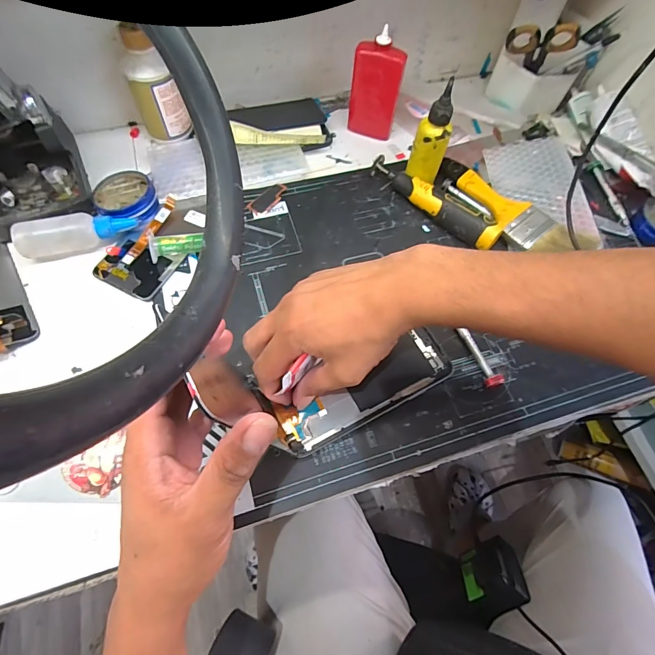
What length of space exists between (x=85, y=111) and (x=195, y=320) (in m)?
0.486

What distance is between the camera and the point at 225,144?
0.174 metres

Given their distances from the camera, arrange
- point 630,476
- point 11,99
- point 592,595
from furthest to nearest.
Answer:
point 630,476
point 592,595
point 11,99

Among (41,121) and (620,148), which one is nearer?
(41,121)

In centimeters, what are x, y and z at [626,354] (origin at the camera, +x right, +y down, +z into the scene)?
(17.0, 1.5, 22.1)

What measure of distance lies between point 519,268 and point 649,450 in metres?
0.831

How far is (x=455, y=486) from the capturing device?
1.011 m

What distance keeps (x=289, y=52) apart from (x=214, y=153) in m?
0.381

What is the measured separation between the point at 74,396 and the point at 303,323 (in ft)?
0.648

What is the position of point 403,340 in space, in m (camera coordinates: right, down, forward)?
(0.072, 0.012, 0.370)

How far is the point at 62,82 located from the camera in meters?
0.449

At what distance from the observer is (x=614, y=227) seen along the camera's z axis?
17.08 inches

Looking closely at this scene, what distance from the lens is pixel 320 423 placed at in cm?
33.4

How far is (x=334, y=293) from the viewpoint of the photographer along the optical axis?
0.281 m

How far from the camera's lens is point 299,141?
1.480ft

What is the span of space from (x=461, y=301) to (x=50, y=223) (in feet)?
1.249

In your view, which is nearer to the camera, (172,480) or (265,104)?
(172,480)

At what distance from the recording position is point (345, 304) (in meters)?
0.275

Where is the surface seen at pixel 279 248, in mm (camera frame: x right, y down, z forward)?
(-51, -85, 417)

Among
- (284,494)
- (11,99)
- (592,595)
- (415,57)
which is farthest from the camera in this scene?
(415,57)

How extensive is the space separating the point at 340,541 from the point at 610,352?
39.6 centimetres

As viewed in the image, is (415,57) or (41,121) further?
(415,57)

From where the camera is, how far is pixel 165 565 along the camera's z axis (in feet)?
0.659
